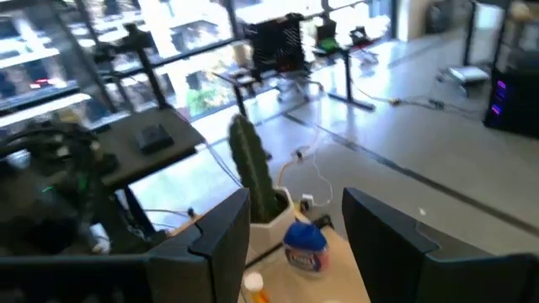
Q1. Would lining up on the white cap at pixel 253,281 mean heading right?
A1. No

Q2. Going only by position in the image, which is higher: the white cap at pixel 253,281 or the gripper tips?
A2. The gripper tips

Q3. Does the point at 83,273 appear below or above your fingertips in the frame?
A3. Below

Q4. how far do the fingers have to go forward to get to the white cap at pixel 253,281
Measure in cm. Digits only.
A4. 20.8

